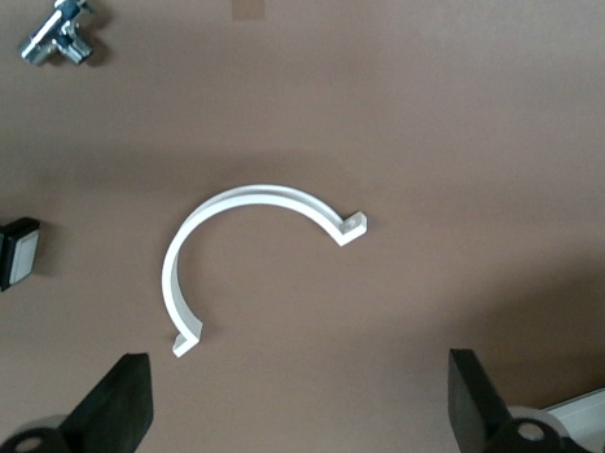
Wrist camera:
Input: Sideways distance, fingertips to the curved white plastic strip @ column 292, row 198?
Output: 2.3 cm left
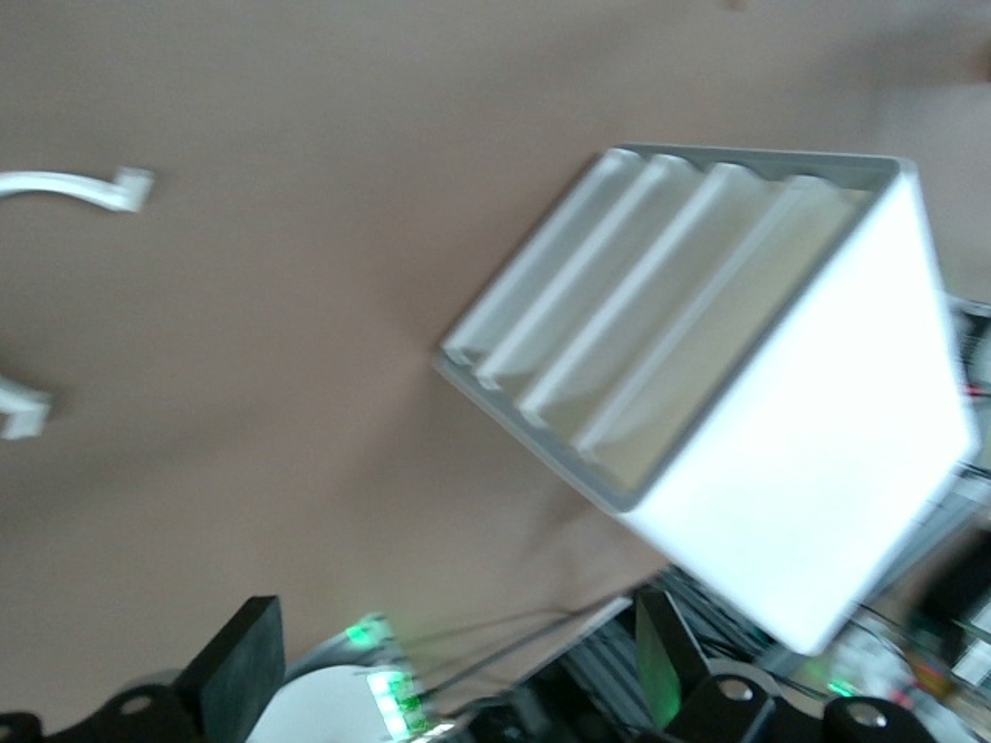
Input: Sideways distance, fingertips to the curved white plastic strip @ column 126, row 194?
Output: 24.0 cm left
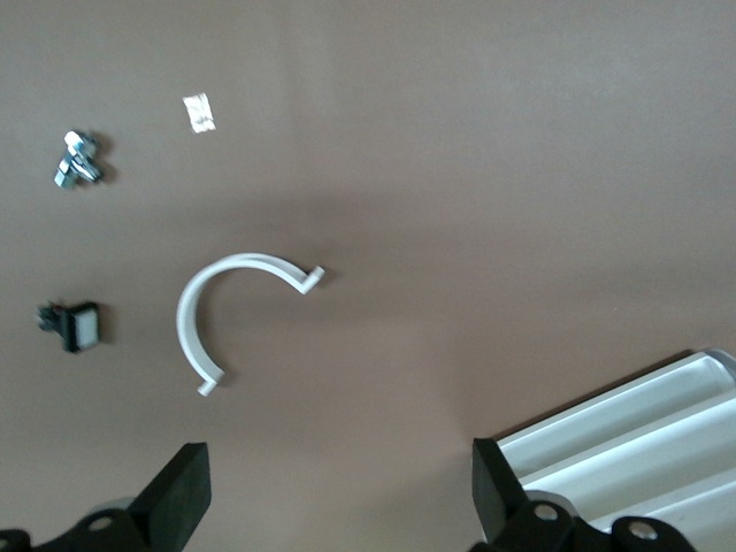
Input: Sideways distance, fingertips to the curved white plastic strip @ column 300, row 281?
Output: 6.2 cm left
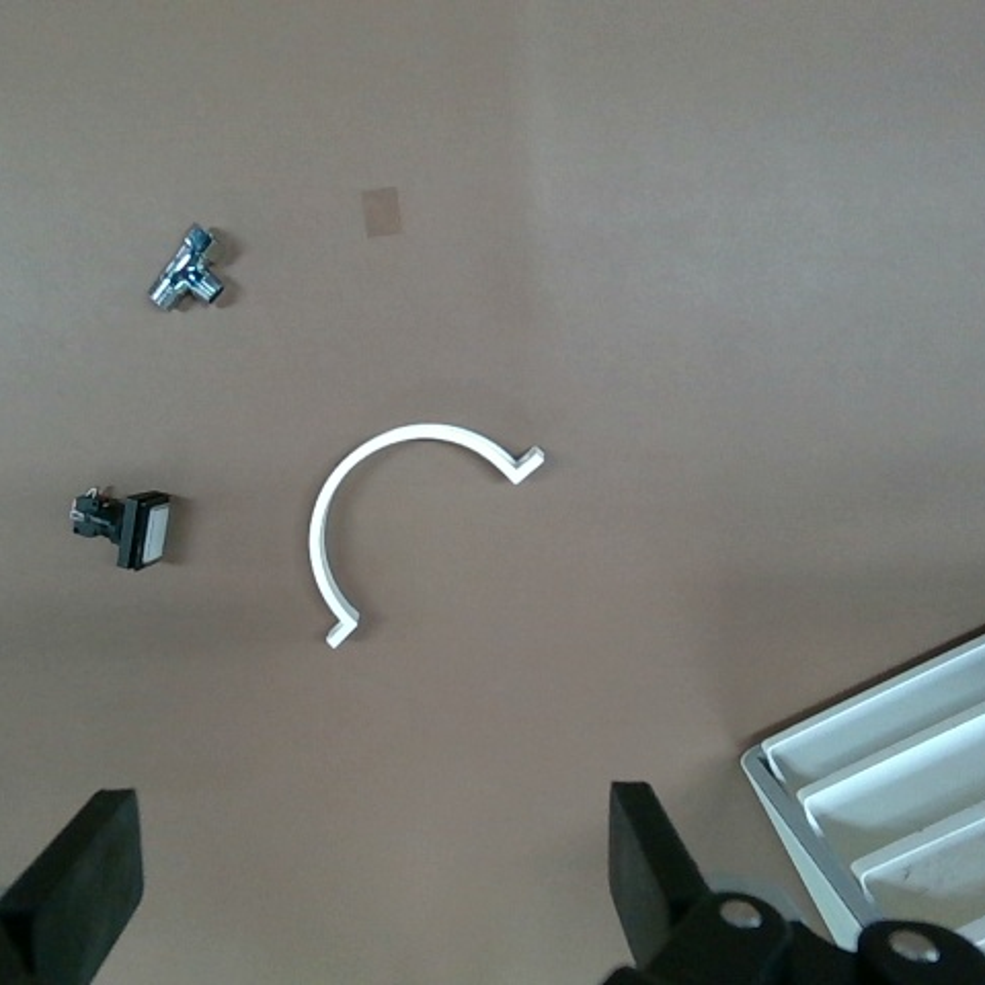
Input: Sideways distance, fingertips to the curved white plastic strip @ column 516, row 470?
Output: 6.8 cm right
